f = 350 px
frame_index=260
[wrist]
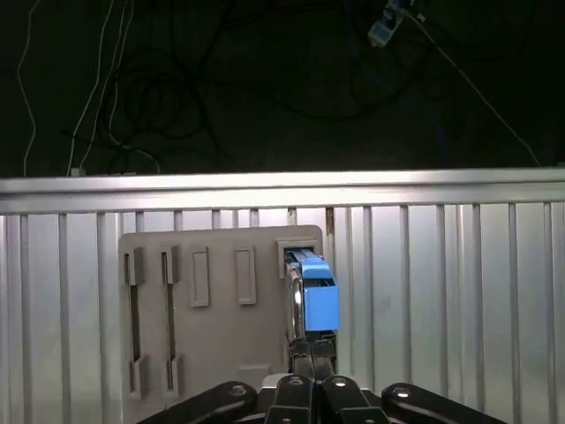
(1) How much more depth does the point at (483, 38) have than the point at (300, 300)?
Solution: Depth-wise, the point at (483, 38) exceeds the point at (300, 300) by 100.9 cm.
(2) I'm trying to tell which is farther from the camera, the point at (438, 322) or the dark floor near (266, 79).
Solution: Between the point at (438, 322) and the dark floor near (266, 79), the greater distance from the camera belongs to the dark floor near (266, 79).
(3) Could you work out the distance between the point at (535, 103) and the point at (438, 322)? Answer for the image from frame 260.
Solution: The actual distance between the point at (535, 103) and the point at (438, 322) is close to 124.0 cm.
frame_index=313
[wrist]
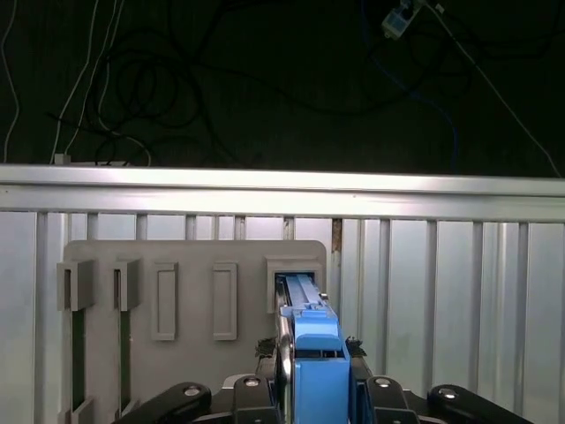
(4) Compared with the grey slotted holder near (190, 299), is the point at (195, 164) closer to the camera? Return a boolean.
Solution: false
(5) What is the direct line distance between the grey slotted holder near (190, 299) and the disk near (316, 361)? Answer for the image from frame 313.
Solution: The straight-line distance between the grey slotted holder near (190, 299) and the disk near (316, 361) is 16.7 cm.
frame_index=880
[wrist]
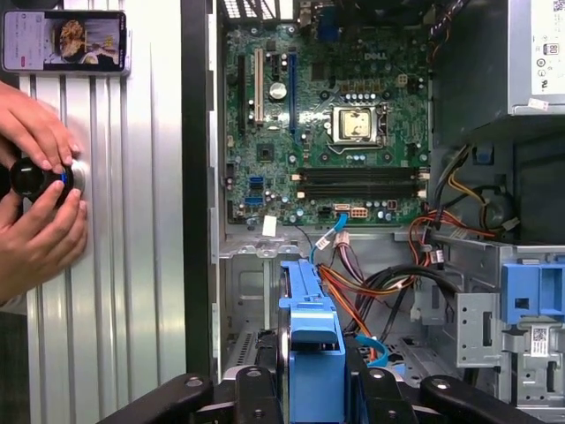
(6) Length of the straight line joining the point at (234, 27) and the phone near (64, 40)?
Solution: The 3D distance between the point at (234, 27) and the phone near (64, 40) comes to 21.8 cm.
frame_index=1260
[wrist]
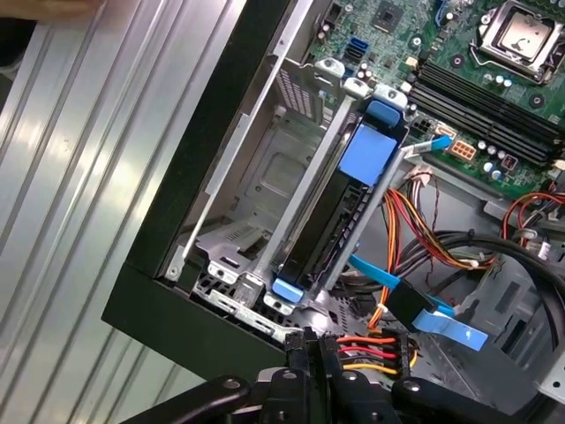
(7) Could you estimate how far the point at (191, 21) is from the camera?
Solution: The point at (191, 21) lies at roughly 34.7 cm from the camera.
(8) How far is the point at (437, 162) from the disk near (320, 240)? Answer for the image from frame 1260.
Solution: The estimated distance from the disk near (320, 240) to the point at (437, 162) is 18.9 cm.
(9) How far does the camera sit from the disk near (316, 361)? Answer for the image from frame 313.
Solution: The photo places the disk near (316, 361) at a depth of 12.8 cm.
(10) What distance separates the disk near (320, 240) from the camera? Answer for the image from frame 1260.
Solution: The range from the camera to the disk near (320, 240) is 19.2 cm.
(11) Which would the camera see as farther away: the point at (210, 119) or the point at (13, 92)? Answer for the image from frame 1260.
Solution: Between the point at (210, 119) and the point at (13, 92), the object deeper in the scene is the point at (13, 92).
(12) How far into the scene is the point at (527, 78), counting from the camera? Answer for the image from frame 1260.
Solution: The point at (527, 78) appears at a camera distance of 29.6 cm.
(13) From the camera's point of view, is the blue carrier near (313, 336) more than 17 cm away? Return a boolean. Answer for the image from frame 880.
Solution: false
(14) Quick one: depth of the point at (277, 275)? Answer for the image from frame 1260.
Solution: The depth of the point at (277, 275) is 19.7 cm.
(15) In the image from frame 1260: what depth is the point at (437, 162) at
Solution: The point at (437, 162) has a depth from the camera of 32.1 cm.
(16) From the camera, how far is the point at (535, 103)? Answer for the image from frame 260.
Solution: The photo places the point at (535, 103) at a depth of 122.8 cm.
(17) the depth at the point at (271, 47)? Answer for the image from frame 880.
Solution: The point at (271, 47) is at a depth of 41.8 cm.
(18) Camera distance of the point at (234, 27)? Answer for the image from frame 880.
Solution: The point at (234, 27) is at a depth of 42.0 cm.
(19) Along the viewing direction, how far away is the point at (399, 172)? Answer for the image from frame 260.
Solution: The scene depth at the point at (399, 172) is 36.9 cm.
